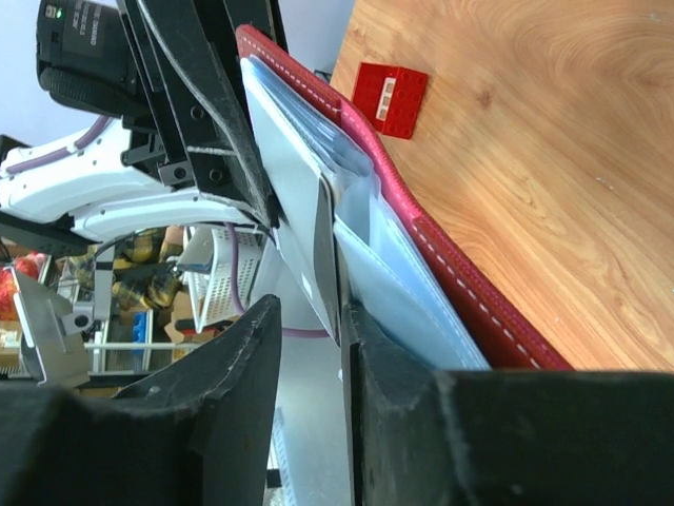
What is the Euclidean distance between the spot at (229,487) and the spot at (360,276) in mm?
61 mm
What's the camera's distance to the spot at (360,276) in mm?
124 mm
Of the spot at (310,207) and the spot at (344,39), which one is farther from the camera?
the spot at (344,39)
Determine whether the spot at (374,279) is positioned farther from the camera than the spot at (229,487).
yes
I want to know how far the spot at (585,116) is from the camera. (Unit: mm)
272 mm
Is the spot at (536,176) more distant from the camera than 600 mm?
no
